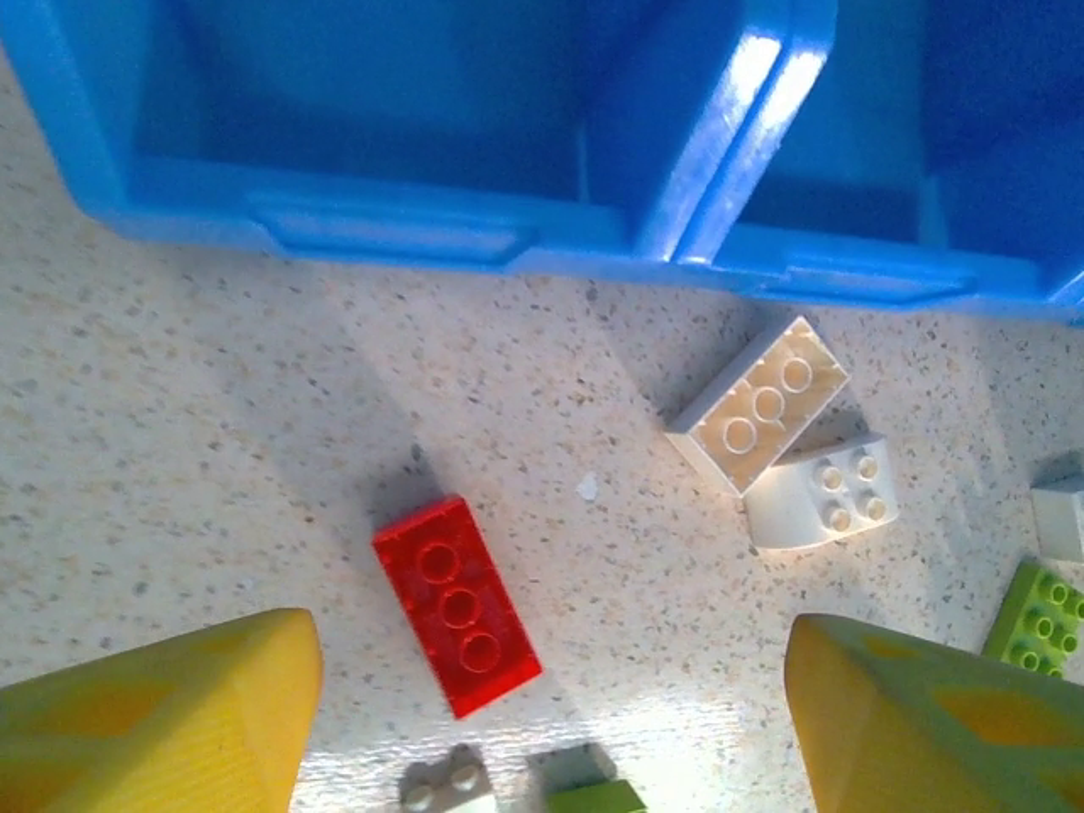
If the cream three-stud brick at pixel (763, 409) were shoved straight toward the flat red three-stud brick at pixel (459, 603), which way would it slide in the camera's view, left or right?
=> Left
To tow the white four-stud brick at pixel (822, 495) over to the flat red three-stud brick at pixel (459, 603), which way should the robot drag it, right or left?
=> Left
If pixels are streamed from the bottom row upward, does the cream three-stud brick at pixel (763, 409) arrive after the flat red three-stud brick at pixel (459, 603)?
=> Yes
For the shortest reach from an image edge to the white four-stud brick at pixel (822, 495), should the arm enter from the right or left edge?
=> Right
